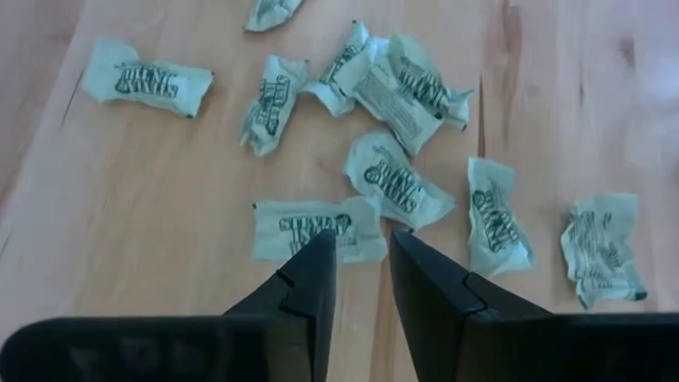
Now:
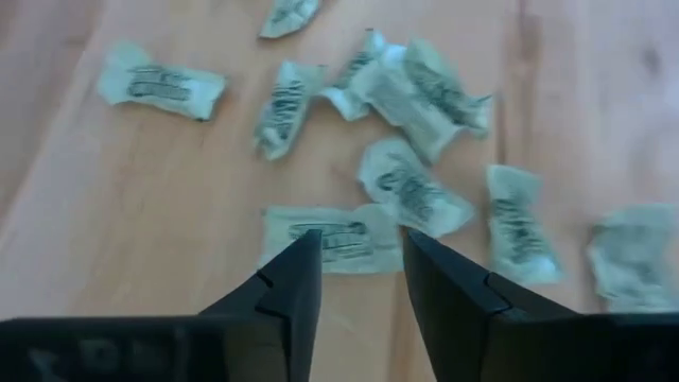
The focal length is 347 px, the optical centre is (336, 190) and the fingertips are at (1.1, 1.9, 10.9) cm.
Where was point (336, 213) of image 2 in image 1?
[324, 206]
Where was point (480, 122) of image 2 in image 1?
[461, 116]
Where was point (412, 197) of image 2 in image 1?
[395, 190]
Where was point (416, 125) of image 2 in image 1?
[400, 120]
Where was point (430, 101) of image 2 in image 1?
[413, 95]
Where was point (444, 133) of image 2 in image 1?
[426, 127]
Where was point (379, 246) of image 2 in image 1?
[364, 236]
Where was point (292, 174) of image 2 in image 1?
[280, 169]
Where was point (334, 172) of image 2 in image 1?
[321, 166]
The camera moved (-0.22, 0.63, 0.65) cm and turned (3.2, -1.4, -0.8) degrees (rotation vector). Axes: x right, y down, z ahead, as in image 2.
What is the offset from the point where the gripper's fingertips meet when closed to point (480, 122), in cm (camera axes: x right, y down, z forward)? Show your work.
Match in image 1: (461, 116)
Lens distortion: small
With the camera's turn undone = (461, 116) rotated by (-3.2, 1.4, 0.8) degrees = (470, 137)
Parallax in y = 137 - 122 = 15 px
Pixels from centre = 137 - 190 = -53 px
Depth = (focal length × move down - pixels from centre × move ahead) / parallax = (347 × 0.63 - (-53) × 0.65) / 15 = (218.61 - (-34.45)) / 15 = 253.06 / 15 = 16.9 cm
Right of the camera = (x - centre x) × depth / focal length = (480 - 336) × 16.9 / 347 = 7.0 cm
Down from the camera = (y - centre y) × depth / focal length = (122 - 190) × 16.9 / 347 = -3.3 cm
Offset = (right, down, depth) - fingertips = (7.0, -3.3, 16.9) - (1.1, 1.9, 10.9) = (5.9, -5.2, 6.0) cm
Between the fingers? no
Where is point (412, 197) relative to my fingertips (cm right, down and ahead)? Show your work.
Match in image 1: (395, 190)
Lens distortion: small
With the camera's turn undone = (395, 190) rotated by (-3.2, 1.4, 0.8) degrees = (404, 210)
Parallax in y = 210 - 197 = 13 px
Pixels from centre = 210 - 190 = 20 px
Depth = (focal length × move down - pixels from centre × move ahead) / parallax = (347 × 0.63 - 20 × 0.65) / 13 = (218.61 - 13) / 13 = 205.61 / 13 = 15.8 cm
Right of the camera = (x - centre x) × depth / focal length = (412 - 336) × 15.8 / 347 = 3.5 cm
Down from the camera = (y - centre y) × depth / focal length = (197 - 190) × 15.8 / 347 = 0.3 cm
Offset = (right, down, depth) - fingertips = (3.5, 0.3, 15.8) - (1.1, 1.9, 10.9) = (2.4, -1.6, 4.9) cm
Between the fingers? no
